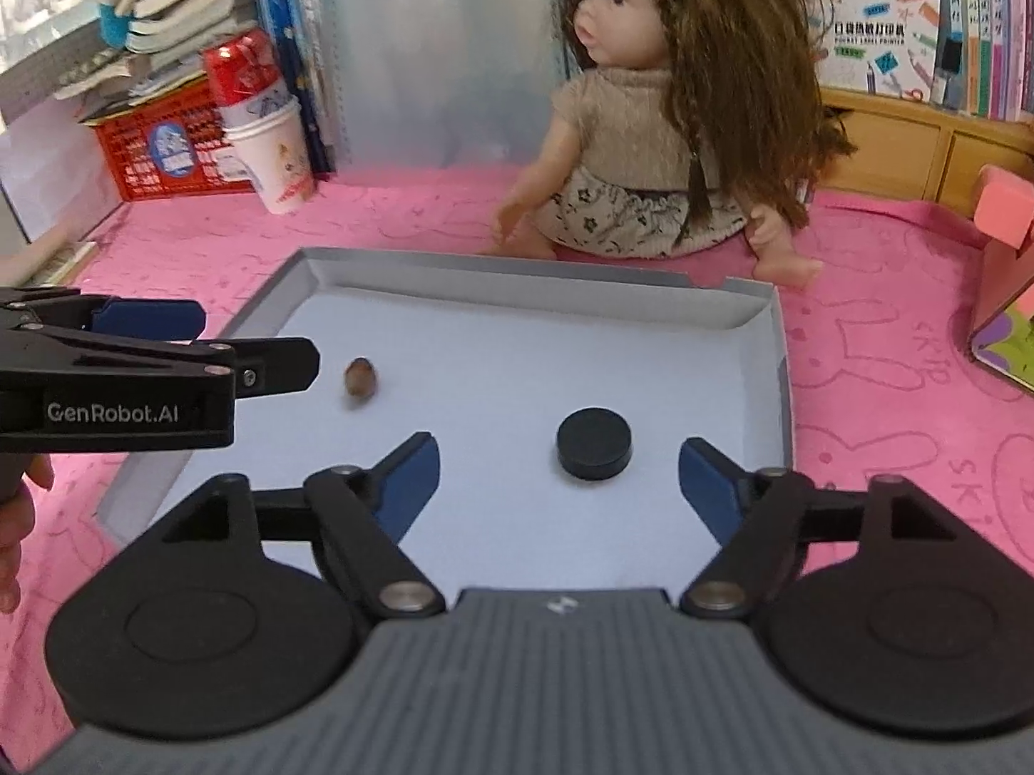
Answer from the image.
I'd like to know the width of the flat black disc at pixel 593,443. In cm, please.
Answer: 3.3cm
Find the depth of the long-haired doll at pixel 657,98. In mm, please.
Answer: 298mm
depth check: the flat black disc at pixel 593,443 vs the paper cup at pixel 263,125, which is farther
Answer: The paper cup
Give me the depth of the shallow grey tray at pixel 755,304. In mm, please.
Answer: 270mm
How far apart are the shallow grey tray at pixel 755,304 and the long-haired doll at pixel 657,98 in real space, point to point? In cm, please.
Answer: 13.6cm
